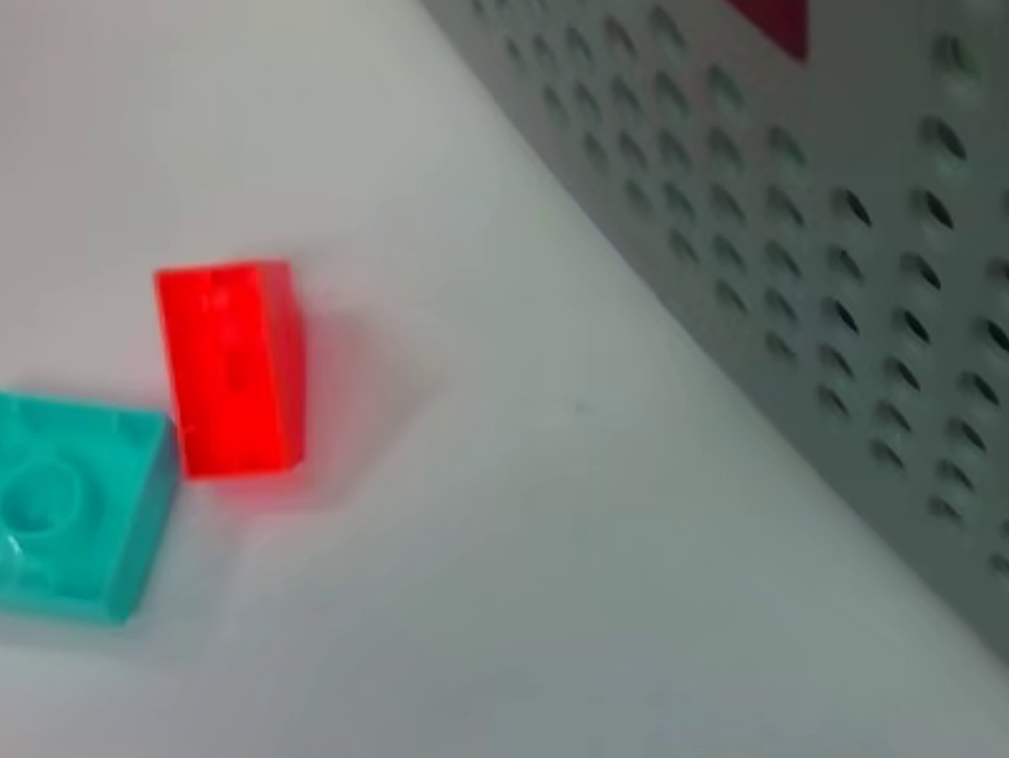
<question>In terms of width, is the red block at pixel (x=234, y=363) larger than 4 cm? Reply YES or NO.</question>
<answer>NO</answer>
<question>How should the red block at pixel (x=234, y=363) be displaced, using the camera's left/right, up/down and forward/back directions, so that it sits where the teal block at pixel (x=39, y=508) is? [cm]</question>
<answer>Left 2.8 cm, down 2.1 cm, back 0.1 cm</answer>
